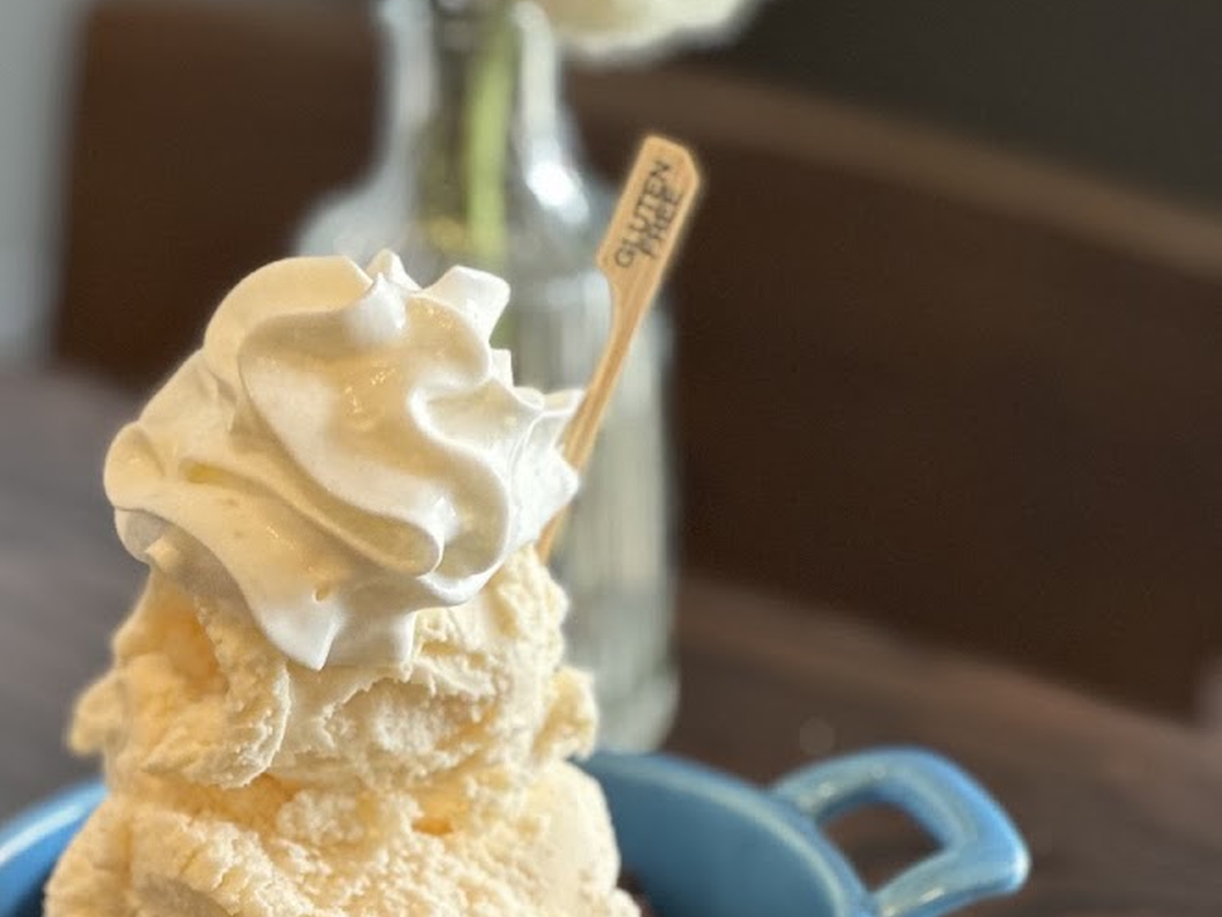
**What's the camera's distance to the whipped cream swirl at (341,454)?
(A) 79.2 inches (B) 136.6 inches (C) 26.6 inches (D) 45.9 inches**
C

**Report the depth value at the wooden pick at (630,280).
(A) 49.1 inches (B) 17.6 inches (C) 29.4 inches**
C

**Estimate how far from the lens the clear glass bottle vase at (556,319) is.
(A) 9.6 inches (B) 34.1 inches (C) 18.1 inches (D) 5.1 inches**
B

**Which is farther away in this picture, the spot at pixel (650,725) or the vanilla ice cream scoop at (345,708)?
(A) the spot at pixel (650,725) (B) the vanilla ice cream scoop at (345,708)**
A

